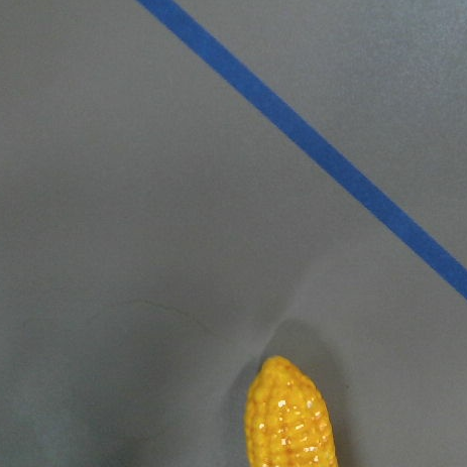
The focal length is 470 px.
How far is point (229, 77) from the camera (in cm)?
19.5
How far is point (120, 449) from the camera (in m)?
0.212
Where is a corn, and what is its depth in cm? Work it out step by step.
Pixel: (288, 432)
Edge pixels: (246, 411), (327, 411)
Size in pixels = 327 − 246 = 81 px
Real size ≈ 3.2 cm
Distance from the camera = focal length × real size / size in pixels = 470 × 3.2 / 81 = 18.6 cm
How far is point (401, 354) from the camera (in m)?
0.213
